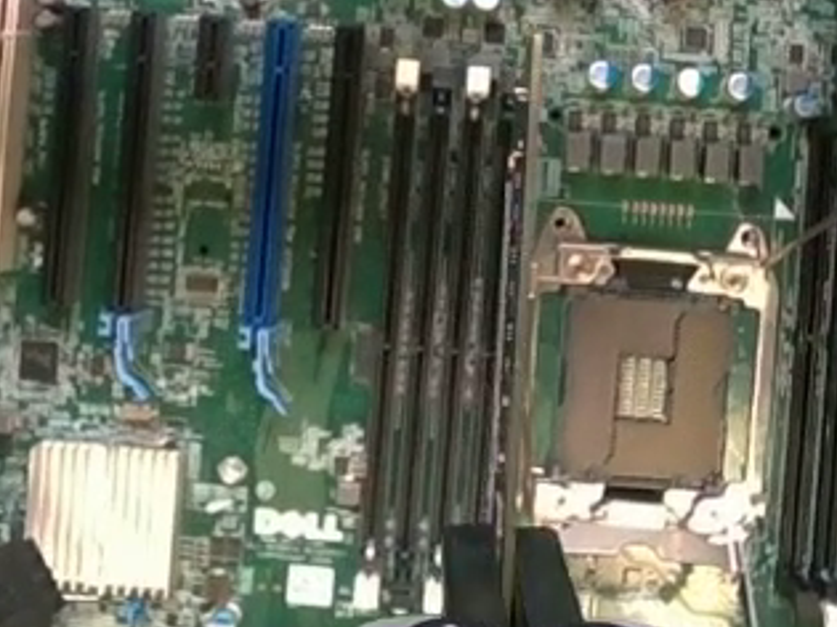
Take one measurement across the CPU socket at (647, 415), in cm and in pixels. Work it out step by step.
Physical span ≈ 8.7 cm
Edges: (639, 542), (658, 247)
Span in pixels = √((658 − 639)² + (542 − 247)²) = 296 px
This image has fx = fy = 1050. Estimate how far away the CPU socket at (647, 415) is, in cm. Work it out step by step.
Distance = focal length × physical span / span in pixels = 1050 × 8.7 / 296 = 30.9 cm
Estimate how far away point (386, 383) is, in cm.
31.3
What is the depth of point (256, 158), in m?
0.315
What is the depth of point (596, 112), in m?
0.318
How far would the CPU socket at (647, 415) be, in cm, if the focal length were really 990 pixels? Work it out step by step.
Distance = focal length × physical span / span in pixels = 990 × 8.7 / 296 = 29.1 cm
